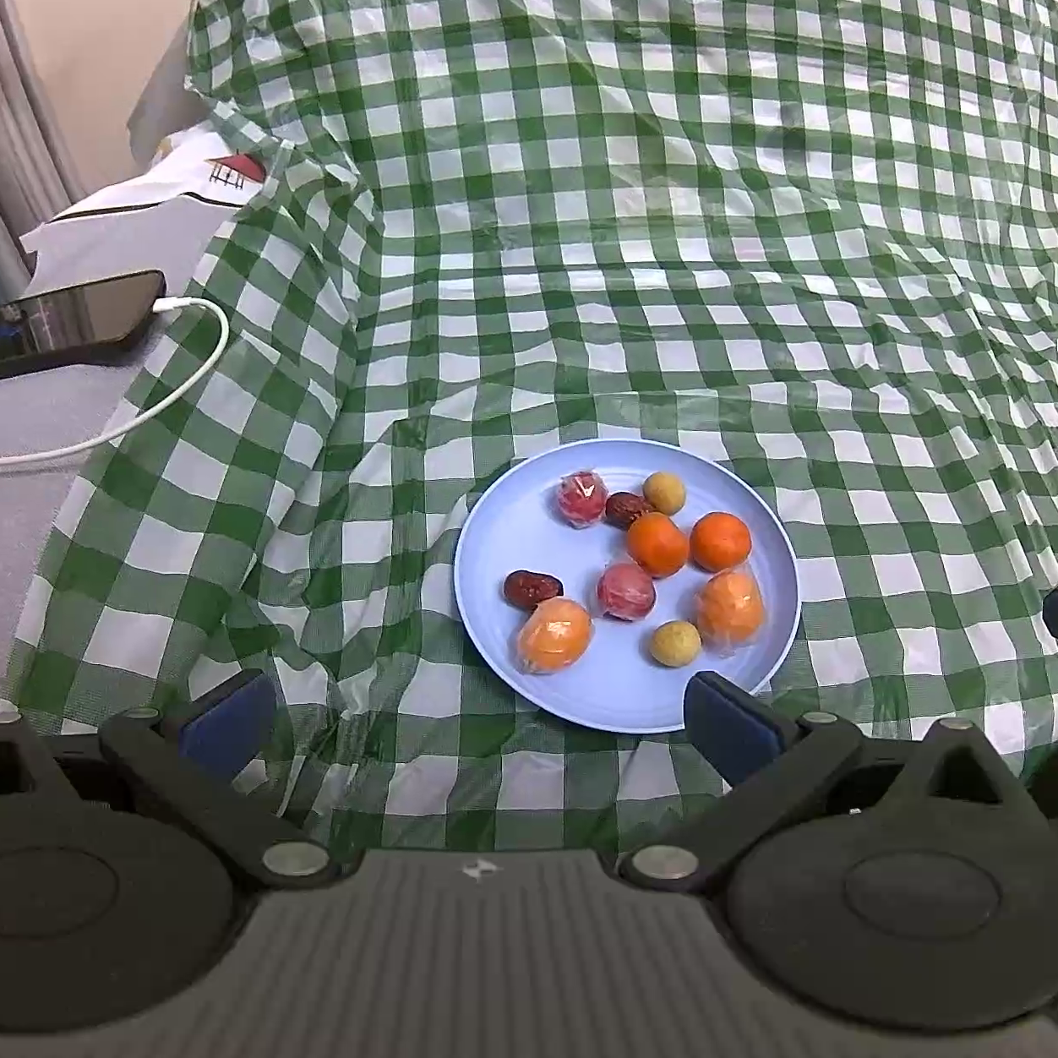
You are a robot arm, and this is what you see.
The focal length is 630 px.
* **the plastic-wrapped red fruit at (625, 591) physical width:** 0.033 m
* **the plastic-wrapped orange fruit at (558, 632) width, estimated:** 0.044 m
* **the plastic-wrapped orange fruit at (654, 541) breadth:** 0.038 m
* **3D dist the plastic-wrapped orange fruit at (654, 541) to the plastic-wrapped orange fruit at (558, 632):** 0.080 m
